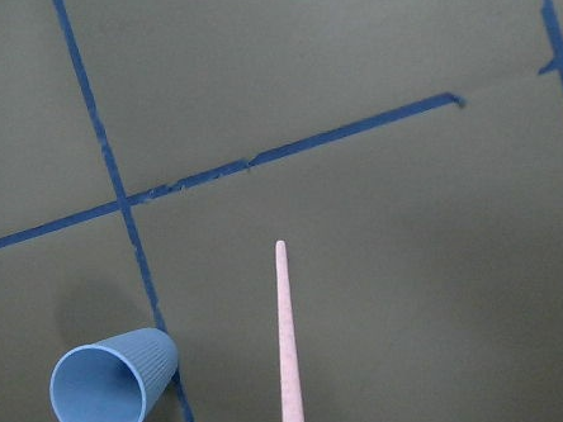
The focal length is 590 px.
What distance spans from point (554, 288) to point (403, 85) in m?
0.205

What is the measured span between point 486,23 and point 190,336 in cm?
37.0

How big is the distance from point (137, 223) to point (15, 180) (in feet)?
0.446

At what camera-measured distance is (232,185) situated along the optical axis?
0.530m

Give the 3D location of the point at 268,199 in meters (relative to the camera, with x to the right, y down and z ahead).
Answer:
(-0.012, -0.010, 0.524)

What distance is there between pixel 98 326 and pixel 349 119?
0.310 m

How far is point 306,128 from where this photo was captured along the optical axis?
20.25 inches

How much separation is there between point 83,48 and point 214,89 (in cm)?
13.6

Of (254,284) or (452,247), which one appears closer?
(452,247)

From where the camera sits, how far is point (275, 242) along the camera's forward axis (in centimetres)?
52.5

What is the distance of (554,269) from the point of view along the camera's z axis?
0.482 m

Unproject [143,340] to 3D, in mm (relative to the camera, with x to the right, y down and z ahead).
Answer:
(-119, 112, 498)

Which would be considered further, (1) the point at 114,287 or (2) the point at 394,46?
(1) the point at 114,287

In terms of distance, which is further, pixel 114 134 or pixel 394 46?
pixel 114 134

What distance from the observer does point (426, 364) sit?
50.6cm

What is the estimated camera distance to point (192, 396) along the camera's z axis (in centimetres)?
54.9

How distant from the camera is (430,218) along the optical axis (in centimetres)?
49.9

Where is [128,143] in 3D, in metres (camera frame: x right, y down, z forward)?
(-0.143, -0.063, 0.547)

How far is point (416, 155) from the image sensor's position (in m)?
0.498

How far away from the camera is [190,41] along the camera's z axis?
0.529 metres

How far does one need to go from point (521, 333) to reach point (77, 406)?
374 millimetres
